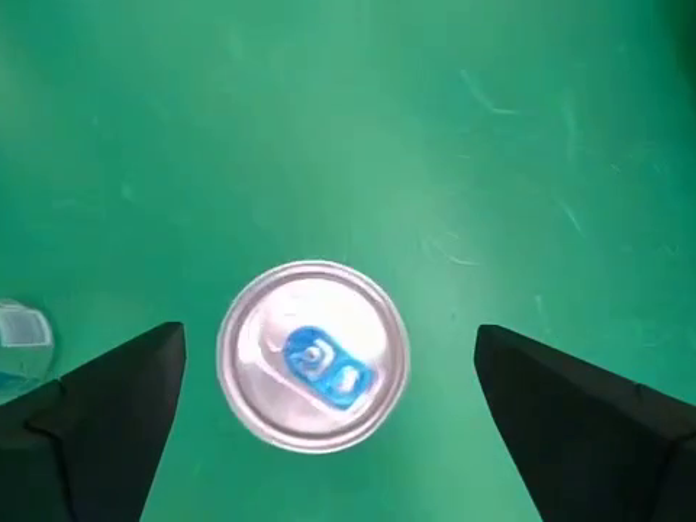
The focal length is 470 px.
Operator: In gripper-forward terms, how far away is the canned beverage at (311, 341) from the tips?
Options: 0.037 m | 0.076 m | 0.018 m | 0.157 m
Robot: 0.018 m
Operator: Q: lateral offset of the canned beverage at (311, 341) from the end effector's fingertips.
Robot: Left by 0.004 m
